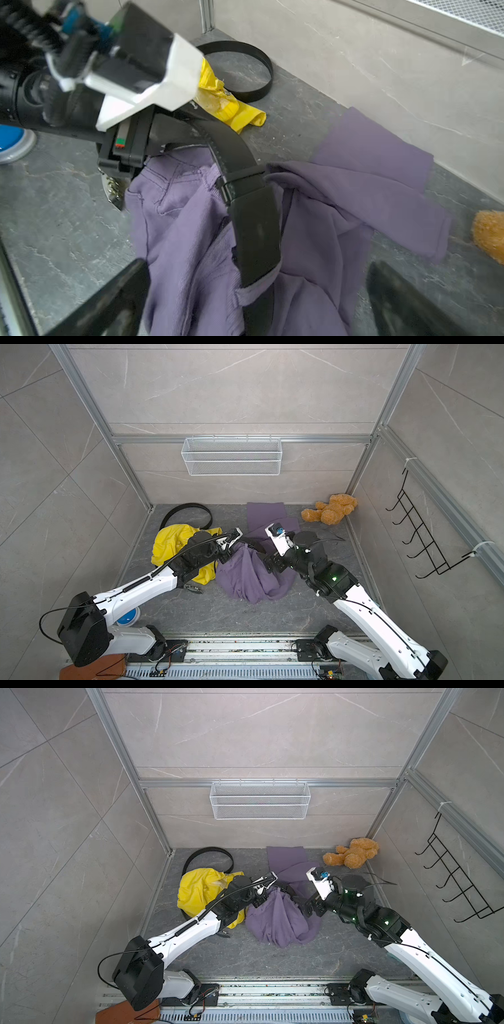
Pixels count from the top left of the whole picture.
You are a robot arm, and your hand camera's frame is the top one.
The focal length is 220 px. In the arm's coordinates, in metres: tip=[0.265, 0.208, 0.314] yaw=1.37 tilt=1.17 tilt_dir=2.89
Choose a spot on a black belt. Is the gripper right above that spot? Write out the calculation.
Black belt: at (255, 219)
Spot straight below the gripper: (253, 296)
Offset right in the image ≈ -0.002 m
Offset up in the image ≈ 0.038 m
Image right, in the arm's axes = (cos(yaw), sin(yaw)) = (cos(1.37), sin(1.37)) = (0.199, 0.980)
Image up, in the arm's axes = (-sin(yaw), cos(yaw)) = (-0.980, 0.199)
Move = offset right × image right + offset up × image up = -0.002 × (0.199, 0.980) + 0.038 × (-0.980, 0.199) = (-0.038, 0.006) m
New position = tip + move = (0.265, 0.208) + (-0.038, 0.006) = (0.227, 0.214) m
Distance to move = √((-0.038)² + 0.006²) = 0.038 m
Lined up (within 0.02 m)? 0.038 ≥ 0.02, so no
